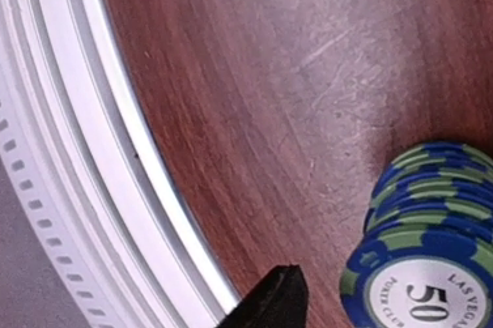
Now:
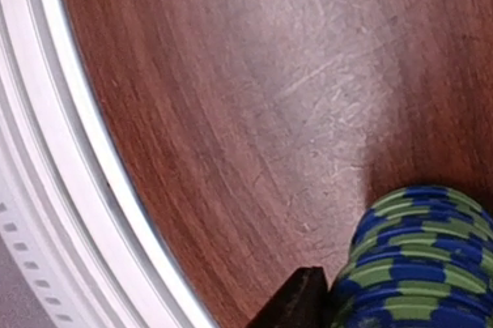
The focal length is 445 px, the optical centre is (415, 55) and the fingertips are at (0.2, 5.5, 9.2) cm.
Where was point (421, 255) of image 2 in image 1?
[438, 195]
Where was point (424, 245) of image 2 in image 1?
[440, 186]
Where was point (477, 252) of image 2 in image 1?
[490, 194]
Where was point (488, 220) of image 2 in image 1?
out of view
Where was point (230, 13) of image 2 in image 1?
out of view
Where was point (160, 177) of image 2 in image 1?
[188, 143]
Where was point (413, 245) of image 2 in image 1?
[430, 187]
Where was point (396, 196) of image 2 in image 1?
[414, 151]
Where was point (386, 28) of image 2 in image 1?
out of view
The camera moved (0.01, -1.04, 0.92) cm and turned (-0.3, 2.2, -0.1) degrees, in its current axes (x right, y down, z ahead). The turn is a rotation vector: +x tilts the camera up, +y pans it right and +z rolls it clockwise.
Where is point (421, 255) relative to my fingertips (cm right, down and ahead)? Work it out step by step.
Same point in image 1: (438, 195)
Lens distortion: too large to triangulate
Depth by eye ~ 8.2 cm
Right of the camera ~ 0.1 cm
Down from the camera ~ 4.0 cm
From the fingertips = (right, down, depth) - fingertips = (0.1, 4.0, 8.2) - (0.2, 5.5, 9.2) = (-0.1, -1.5, -1.0) cm
Between the fingers? maybe
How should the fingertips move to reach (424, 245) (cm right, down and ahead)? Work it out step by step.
Same point in image 1: (440, 186)
Lens distortion: too large to triangulate
Depth by eye ~ 8.5 cm
Right of the camera ~ 0.2 cm
Down from the camera ~ 3.9 cm
From the fingertips = (right, down, depth) - fingertips = (0.2, 3.9, 8.5) - (0.2, 5.5, 9.2) = (0.0, -1.6, -0.7) cm
Between the fingers? maybe
